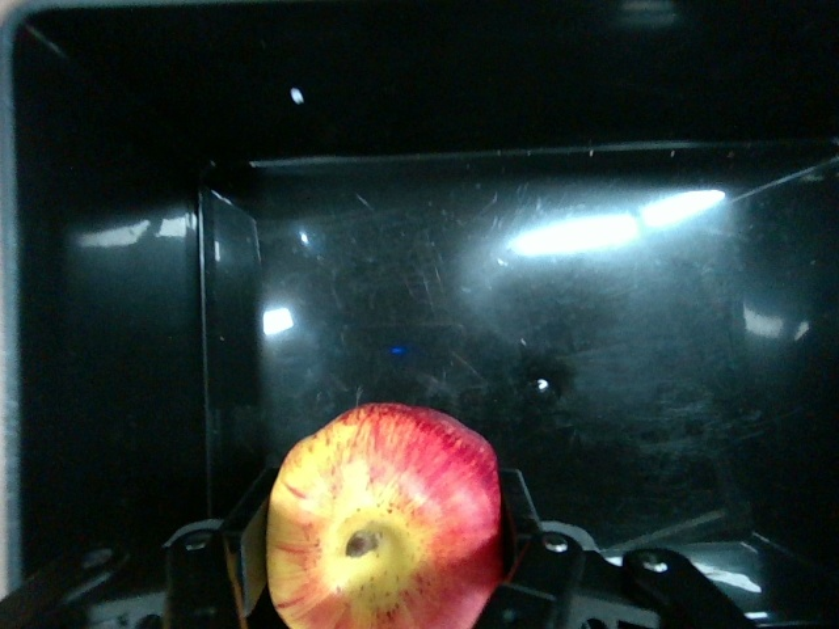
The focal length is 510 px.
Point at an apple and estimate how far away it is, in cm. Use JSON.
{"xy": [383, 540], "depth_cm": 12.4}
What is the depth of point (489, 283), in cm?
22.7
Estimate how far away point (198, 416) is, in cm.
21.6
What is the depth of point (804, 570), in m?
0.22
